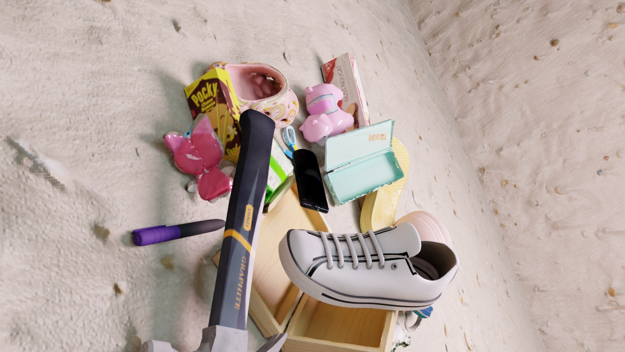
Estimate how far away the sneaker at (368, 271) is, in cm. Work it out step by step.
Opposite edges: (282, 266), (459, 266)
Physical span parallel to the image plane ≈ 21.5 cm
Span in pixels = 459 - 282 = 177 px
Focal length ≈ 450 px
Distance from the camera = focal length × physical span / span in pixels = 450 × 21.5 / 177 = 54.7 cm
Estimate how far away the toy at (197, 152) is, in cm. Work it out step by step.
Opposite edges: (174, 131), (212, 202)
Physical span parallel to the image plane ≈ 9.7 cm
Span in pixels = √((212 - 174)² + (202 - 131)²) = 81 px
Distance from the camera = focal length × physical span / span in pixels = 450 × 9.7 / 81 = 53.9 cm
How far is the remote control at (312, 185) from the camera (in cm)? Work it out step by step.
Opposite edges: (301, 148), (315, 210)
Physical span parallel to the image plane ≈ 9.8 cm
Span in pixels = √((315 - 301)² + (210 - 148)²) = 64 px
Distance from the camera = focal length × physical span / span in pixels = 450 × 9.8 / 64 = 68.9 cm
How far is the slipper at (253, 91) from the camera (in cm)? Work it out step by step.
Opposite edges: (208, 66), (299, 109)
Physical span parallel to the image plane ≈ 15.6 cm
Span in pixels = √((299 - 208)² + (109 - 66)²) = 101 px
Distance from the camera = focal length × physical span / span in pixels = 450 × 15.6 / 101 = 69.5 cm
